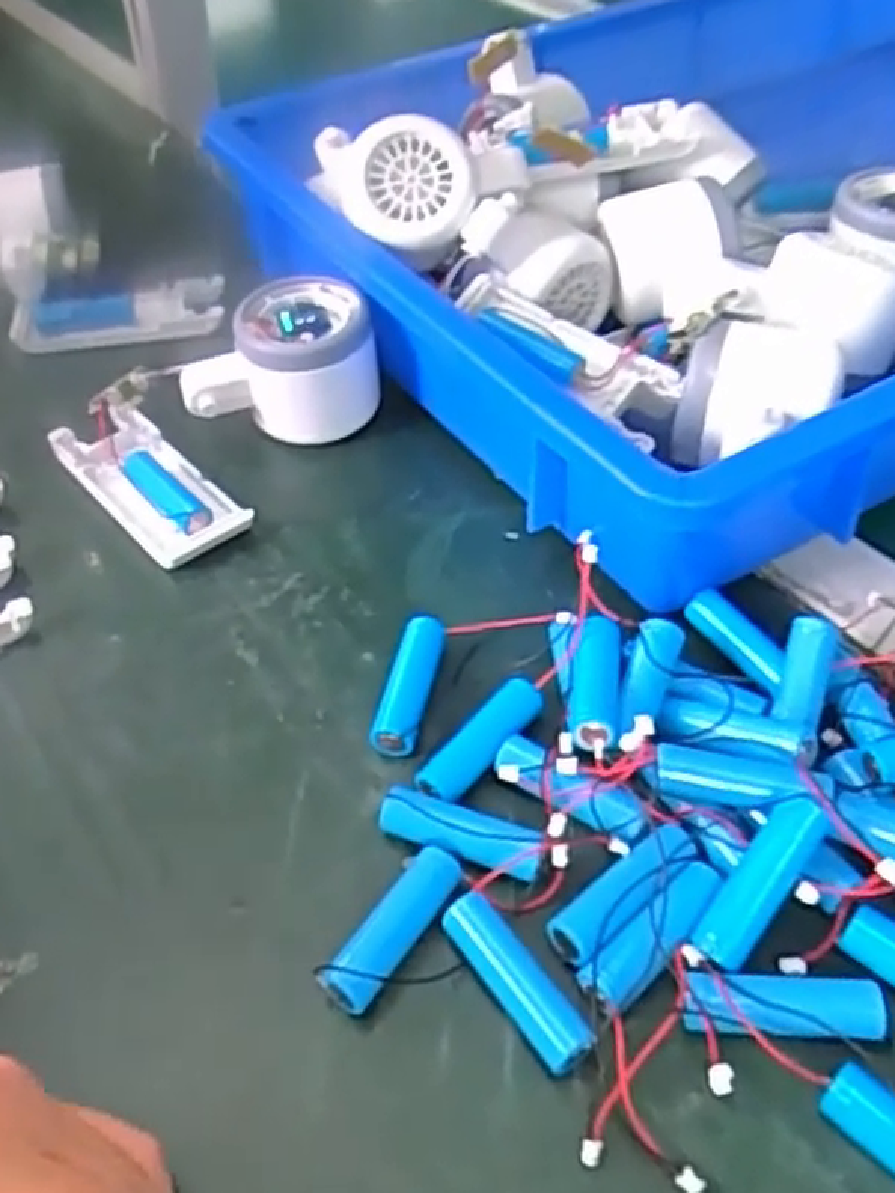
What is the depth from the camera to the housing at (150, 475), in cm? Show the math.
Edges: (107, 403), (237, 536)
True size across the view ~ 7.8 cm
Apparent size = sqrt((237 - 107)**2 + (536 - 403)**2) = 186 px
Focal length ~ 1100 px
Depth = focal length * true size / apparent size = 1100 * 7.8 / 186 = 46.1 cm
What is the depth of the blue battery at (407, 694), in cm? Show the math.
Edges: (430, 615), (386, 756)
True size across the view ~ 4.9 cm
Apparent size = sqrt((430 - 386)**2 + (756 - 615)**2) = 148 px
Depth = focal length * true size / apparent size = 1100 * 4.9 / 148 = 36.4 cm
